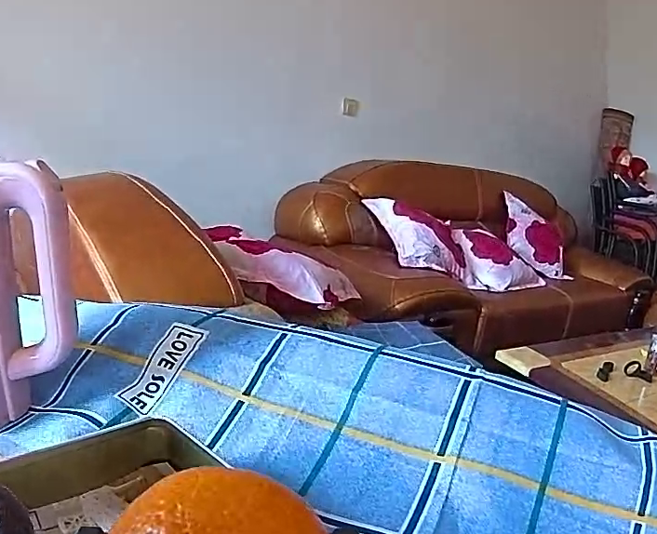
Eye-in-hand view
[request] Is it the surface at [455, 165] or the surface at [150, 73] that's farther from the camera? Use a full sentence.
[reply] In terms of distance to the camera, between the surface at [455, 165] and the surface at [150, 73] the larger belongs to the surface at [455, 165].
[request] whats closer to the camera the surface at [274, 33] or the surface at [44, 499]
Use a full sentence.
[reply] Of the surface at [274, 33] and the surface at [44, 499], the shallower in depth is the surface at [44, 499].
[request] I want to know how far the surface at [556, 223] is from the camera. Use a full sentence.
[reply] In camera coordinates, the surface at [556, 223] has a depth of 3.31 meters.
[request] What depth does the camera see the surface at [144, 107] at? Tell me briefly.
[reply] The depth of the surface at [144, 107] is 2.25 meters.
